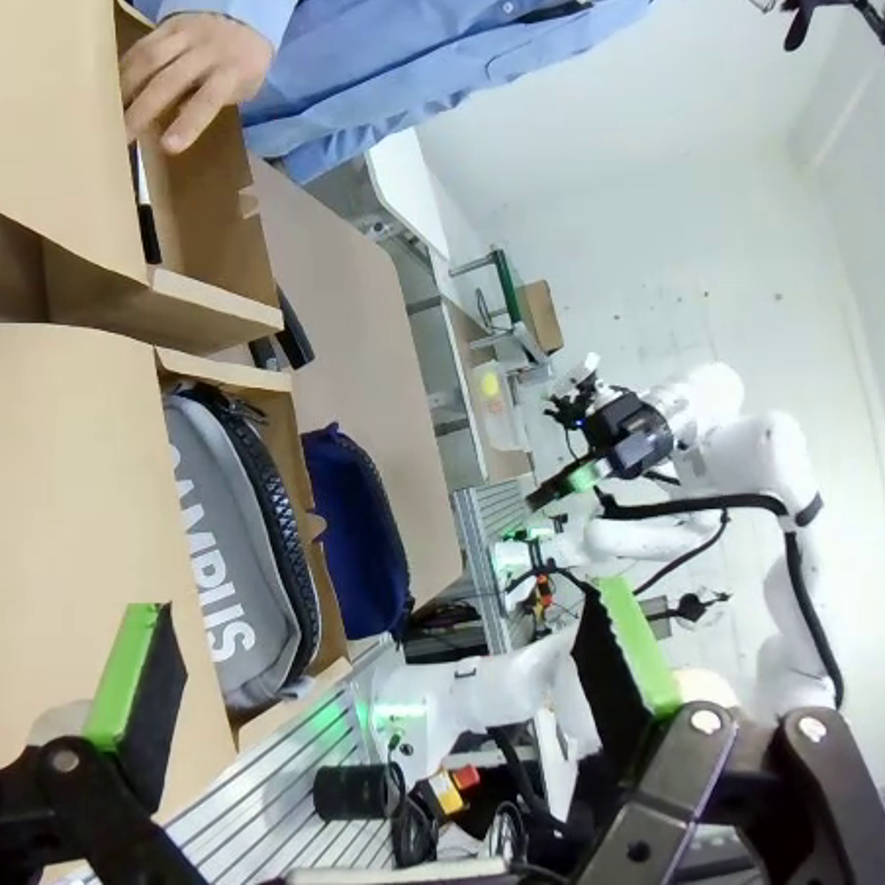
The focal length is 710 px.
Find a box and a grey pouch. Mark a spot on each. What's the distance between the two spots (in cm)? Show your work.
Box: pixel (6, 502), depth ≈ 28.2 cm
Grey pouch: pixel (233, 498), depth ≈ 44.5 cm
Offset across the image ≈ 7.7 cm
Depth offset = 44.5 - 28.2 = 16.3 cm
Total distance = sqrt(offset across the image^2 + depth offset^2) = sqrt(7.7^2 + 16.3^2) = 18.0 cm
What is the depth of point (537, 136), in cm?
276.0
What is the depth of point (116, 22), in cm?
46.4
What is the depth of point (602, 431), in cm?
76.9
